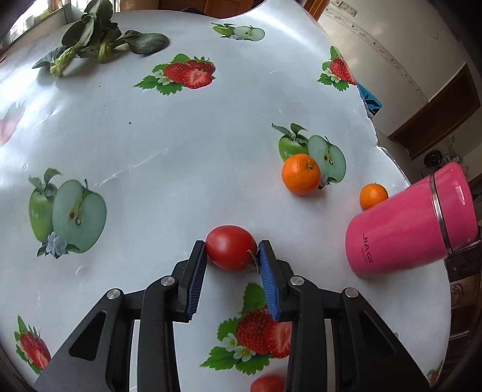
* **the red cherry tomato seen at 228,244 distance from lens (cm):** 11.1
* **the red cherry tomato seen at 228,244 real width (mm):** 30
